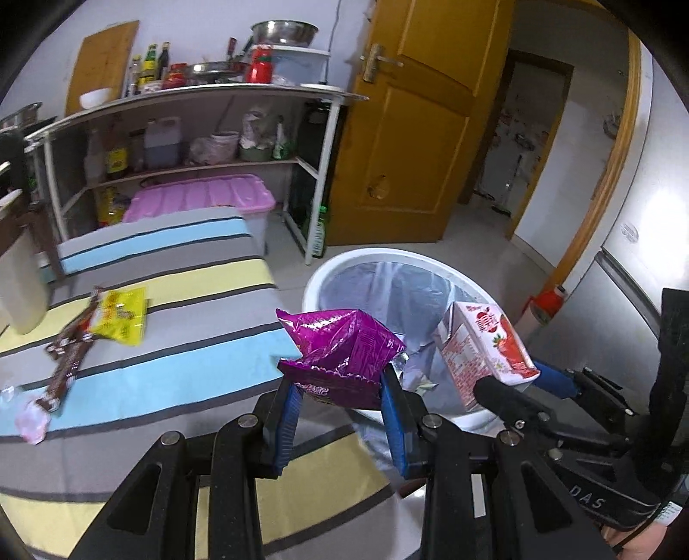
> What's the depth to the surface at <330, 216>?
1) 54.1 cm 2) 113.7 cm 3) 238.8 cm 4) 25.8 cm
2)
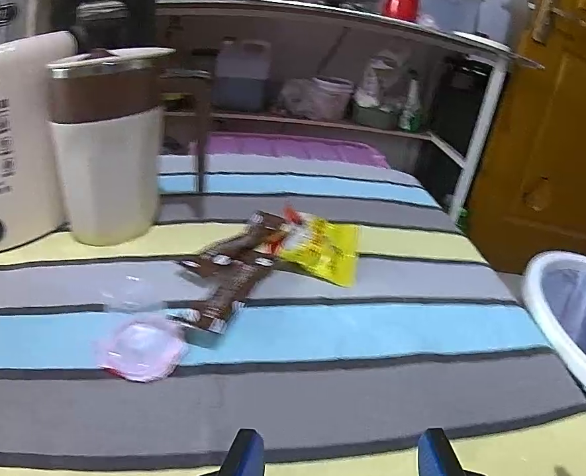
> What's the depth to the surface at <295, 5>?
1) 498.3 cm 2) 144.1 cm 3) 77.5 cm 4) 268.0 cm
3)
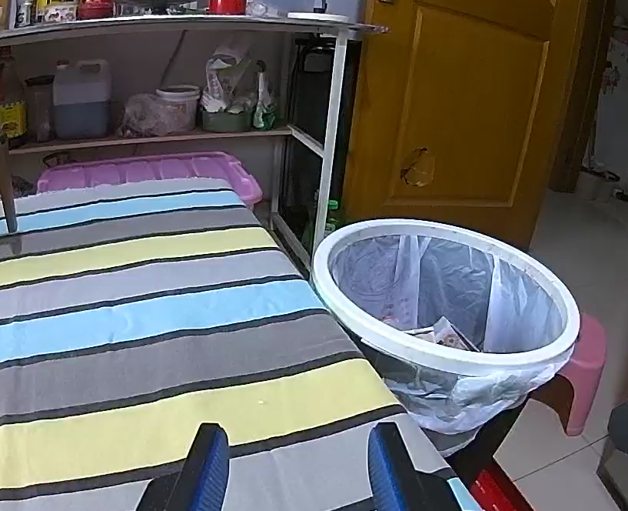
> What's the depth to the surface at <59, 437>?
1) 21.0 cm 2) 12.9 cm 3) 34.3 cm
1)
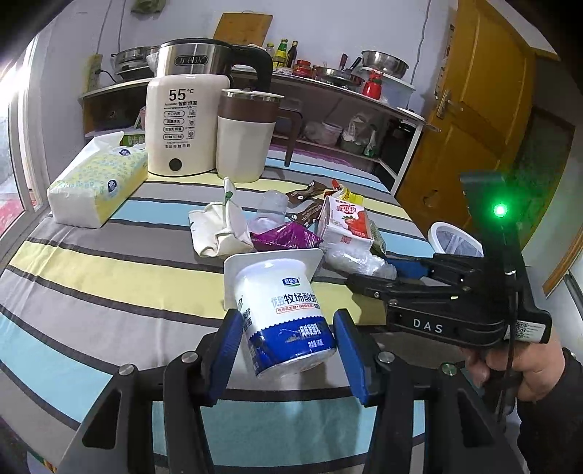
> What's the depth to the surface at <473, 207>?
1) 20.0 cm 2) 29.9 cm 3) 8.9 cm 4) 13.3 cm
3)
